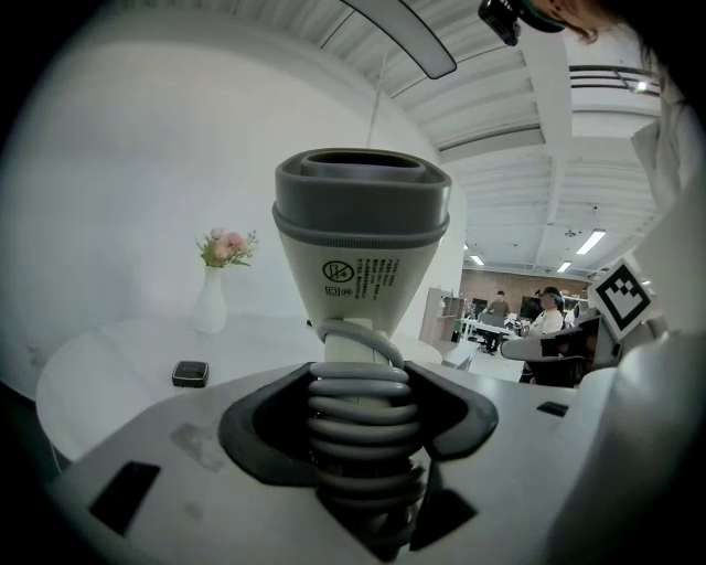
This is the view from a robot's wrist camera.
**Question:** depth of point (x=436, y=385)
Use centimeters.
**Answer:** Maybe 7.0 cm.

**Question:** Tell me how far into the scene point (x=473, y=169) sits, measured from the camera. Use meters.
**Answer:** It's about 1.595 m away.

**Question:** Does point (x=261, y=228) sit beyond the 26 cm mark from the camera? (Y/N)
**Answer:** Y.

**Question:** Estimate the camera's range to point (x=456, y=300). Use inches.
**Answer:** Close to 70.2 in.

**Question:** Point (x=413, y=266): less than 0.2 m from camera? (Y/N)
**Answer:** Y.

